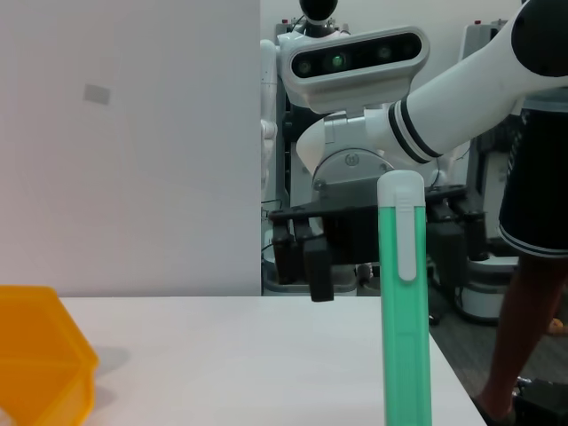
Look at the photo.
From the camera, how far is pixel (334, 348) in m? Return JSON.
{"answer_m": 0.576}
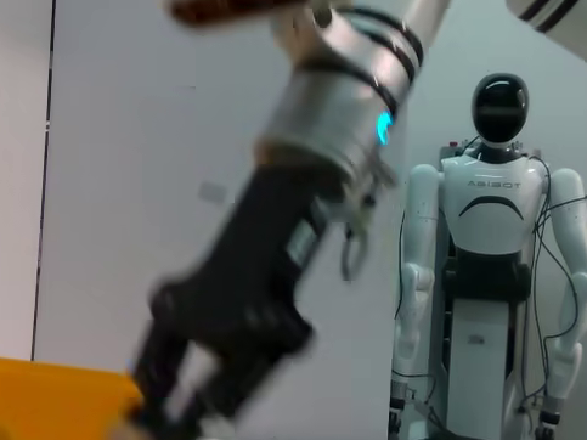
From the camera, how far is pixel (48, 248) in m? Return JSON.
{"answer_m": 0.831}
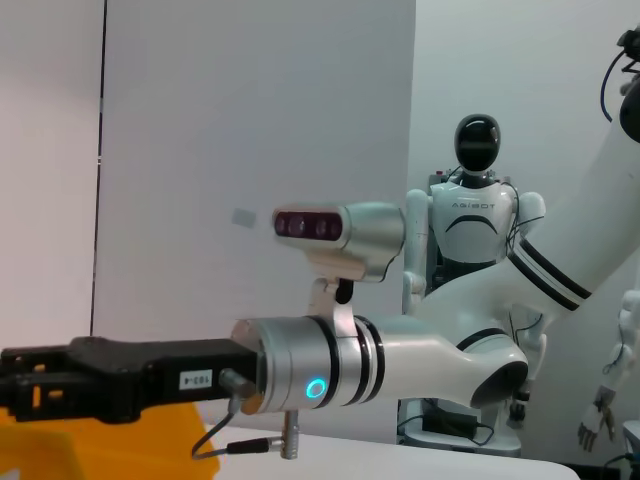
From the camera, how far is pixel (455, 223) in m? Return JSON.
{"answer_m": 2.242}
